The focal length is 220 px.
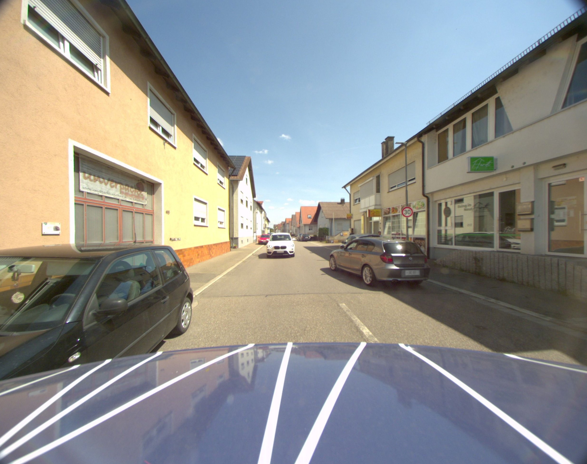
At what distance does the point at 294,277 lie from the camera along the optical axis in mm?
8239

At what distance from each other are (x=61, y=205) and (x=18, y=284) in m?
3.34

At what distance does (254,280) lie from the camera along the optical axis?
7810 mm

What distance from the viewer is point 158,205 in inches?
295

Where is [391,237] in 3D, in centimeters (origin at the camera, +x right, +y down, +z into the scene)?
(696, 38, 1551)

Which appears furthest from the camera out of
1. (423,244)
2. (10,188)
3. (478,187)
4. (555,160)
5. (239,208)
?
(239,208)

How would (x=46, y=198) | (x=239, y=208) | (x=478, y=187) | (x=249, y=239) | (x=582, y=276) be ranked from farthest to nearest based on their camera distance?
(x=249, y=239), (x=239, y=208), (x=478, y=187), (x=582, y=276), (x=46, y=198)

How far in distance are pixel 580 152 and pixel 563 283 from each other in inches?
129

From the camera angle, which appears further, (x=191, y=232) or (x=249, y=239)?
(x=249, y=239)

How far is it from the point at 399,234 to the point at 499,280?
10.2 meters

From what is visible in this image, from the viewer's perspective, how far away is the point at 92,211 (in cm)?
506

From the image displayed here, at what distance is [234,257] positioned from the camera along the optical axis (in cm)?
1461

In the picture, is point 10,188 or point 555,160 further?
point 555,160

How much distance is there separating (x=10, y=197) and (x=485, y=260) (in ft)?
37.9

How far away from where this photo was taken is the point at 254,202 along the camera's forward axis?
1326 inches

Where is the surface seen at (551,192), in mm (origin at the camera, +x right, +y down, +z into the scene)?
(7865, -1196, 6755)

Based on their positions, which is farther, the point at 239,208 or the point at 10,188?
the point at 239,208

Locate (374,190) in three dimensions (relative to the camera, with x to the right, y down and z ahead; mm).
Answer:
(6267, -3163, 16880)

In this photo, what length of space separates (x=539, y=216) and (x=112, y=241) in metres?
12.3

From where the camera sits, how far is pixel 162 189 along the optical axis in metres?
7.65

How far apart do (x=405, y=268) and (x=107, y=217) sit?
7809mm

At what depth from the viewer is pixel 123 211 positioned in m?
6.07

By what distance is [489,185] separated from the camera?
825cm
